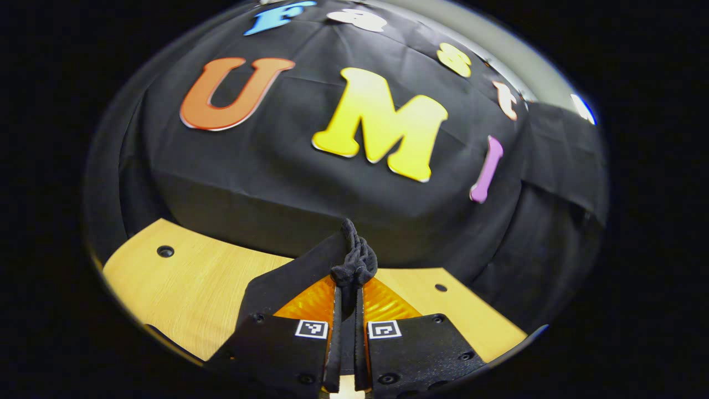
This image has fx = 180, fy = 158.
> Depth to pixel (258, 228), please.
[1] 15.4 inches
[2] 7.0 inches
1
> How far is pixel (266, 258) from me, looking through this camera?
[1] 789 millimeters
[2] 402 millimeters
2
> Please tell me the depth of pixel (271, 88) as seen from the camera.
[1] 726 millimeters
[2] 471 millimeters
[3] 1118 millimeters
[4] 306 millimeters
4
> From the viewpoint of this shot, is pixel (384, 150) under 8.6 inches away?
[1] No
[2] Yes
1
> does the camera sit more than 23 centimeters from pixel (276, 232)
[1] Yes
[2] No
1
